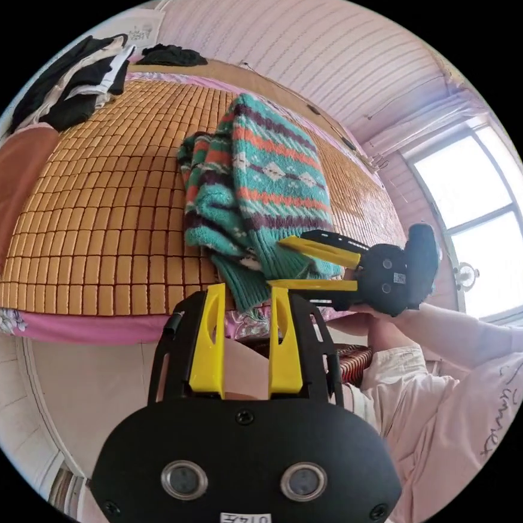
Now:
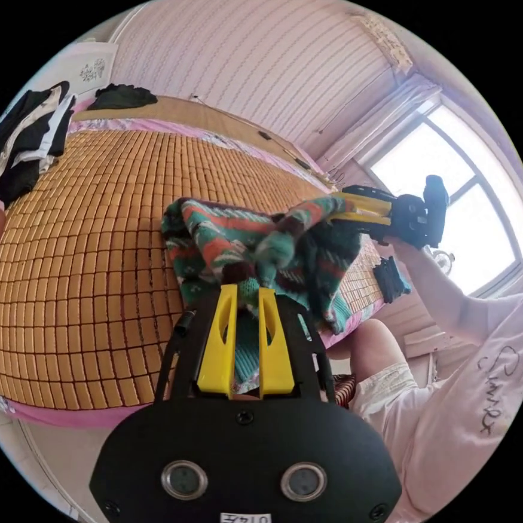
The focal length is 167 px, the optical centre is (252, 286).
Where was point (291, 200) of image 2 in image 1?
[337, 173]
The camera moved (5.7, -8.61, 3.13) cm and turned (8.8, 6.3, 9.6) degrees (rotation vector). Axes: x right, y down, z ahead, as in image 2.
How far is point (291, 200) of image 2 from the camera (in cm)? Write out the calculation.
Same point in image 1: (337, 173)
Lens distortion: too large to triangulate
Estimated depth ≈ 70.8 cm
